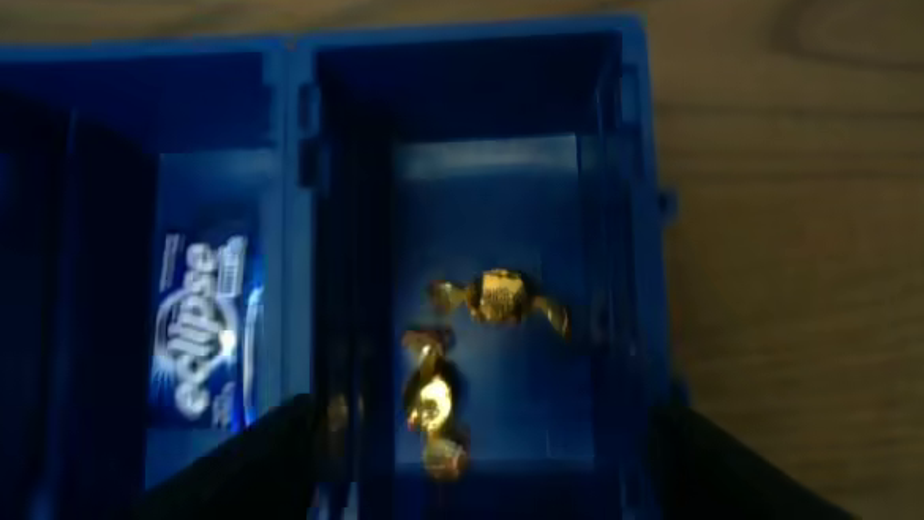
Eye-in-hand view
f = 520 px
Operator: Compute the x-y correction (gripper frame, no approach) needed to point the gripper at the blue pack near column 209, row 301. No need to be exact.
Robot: 10 cm to the left / 3 cm down
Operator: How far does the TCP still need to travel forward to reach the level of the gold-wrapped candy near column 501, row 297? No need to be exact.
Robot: 9 cm
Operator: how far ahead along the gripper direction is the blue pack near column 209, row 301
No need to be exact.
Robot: 8 cm
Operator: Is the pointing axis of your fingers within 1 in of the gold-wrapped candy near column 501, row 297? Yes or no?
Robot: No
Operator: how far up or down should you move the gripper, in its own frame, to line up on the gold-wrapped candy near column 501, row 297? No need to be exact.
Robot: 4 cm down
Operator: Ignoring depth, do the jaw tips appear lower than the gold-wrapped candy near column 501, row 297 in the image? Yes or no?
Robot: Yes
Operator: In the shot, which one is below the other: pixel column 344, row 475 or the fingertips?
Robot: Pixel column 344, row 475
